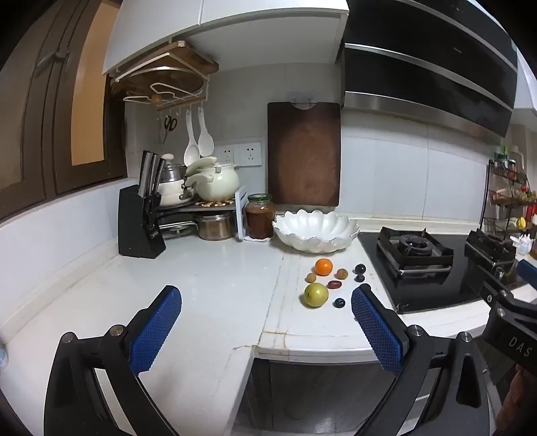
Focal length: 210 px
Prompt: will need to grip the jar located at [260, 208], how wide is it
Give it in centimeters.
Response: roughly 9.4 cm

Prompt: How long is the jar located at [260, 208] physically, in centimeters?
Response: roughly 15.3 cm

Prompt: What's the straight distance from the black knife block located at [140, 238] over to the jar located at [260, 208], in centimeters?
Response: roughly 40.1 cm

Prompt: Estimate how far from the lens the black knife block is. Give it in centimeters.
Response: roughly 55.9 cm

